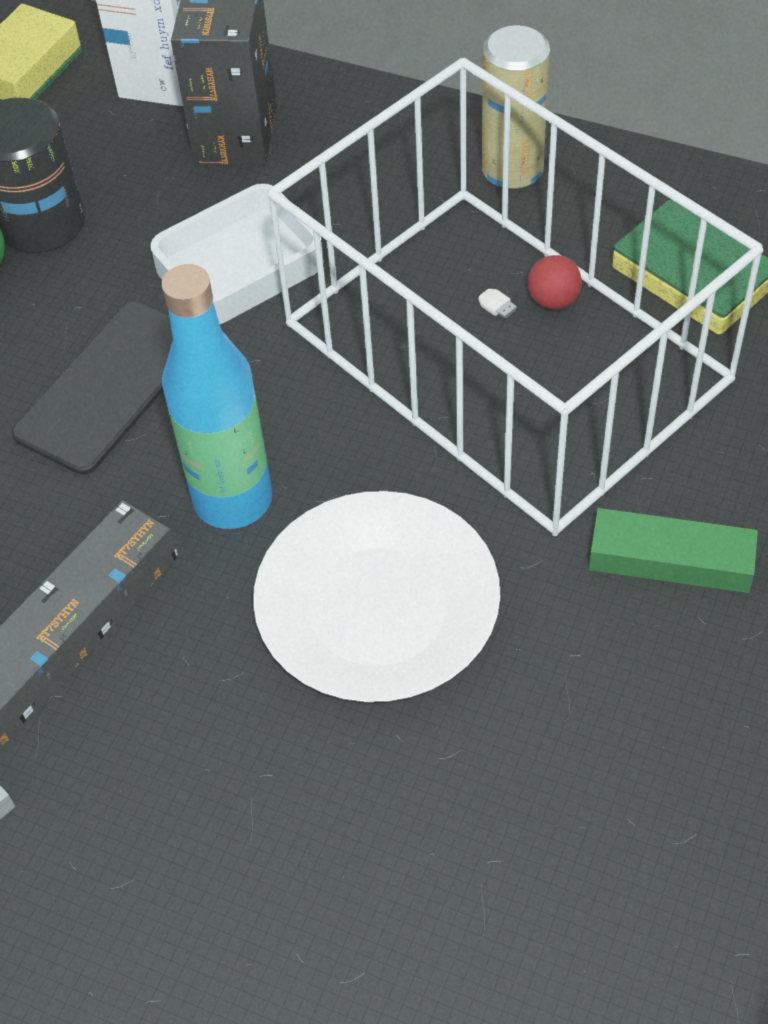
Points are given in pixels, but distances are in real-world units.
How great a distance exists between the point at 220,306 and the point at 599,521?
1.177ft

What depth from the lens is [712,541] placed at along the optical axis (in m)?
1.091

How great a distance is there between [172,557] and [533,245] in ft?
1.338

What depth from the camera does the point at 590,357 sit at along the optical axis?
1222 mm

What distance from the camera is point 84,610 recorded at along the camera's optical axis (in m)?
1.065

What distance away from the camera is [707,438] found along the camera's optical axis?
3.845 ft

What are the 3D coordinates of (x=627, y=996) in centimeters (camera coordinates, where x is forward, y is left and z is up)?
(93.7, -14.6, -29.1)

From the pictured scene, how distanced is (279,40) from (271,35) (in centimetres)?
1.8

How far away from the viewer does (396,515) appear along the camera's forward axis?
1126 mm

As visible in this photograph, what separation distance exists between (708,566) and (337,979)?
0.377m

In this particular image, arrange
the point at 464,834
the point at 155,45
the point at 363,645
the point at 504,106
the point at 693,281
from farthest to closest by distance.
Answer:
the point at 155,45 → the point at 504,106 → the point at 693,281 → the point at 363,645 → the point at 464,834

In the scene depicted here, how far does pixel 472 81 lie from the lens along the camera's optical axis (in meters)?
2.316

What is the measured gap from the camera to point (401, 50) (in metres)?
2.363

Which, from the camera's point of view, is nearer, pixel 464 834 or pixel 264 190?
pixel 464 834

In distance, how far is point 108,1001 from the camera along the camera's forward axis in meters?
0.950

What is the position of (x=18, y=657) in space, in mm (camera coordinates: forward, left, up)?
(1047, 245, -98)

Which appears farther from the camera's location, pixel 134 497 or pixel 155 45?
pixel 155 45
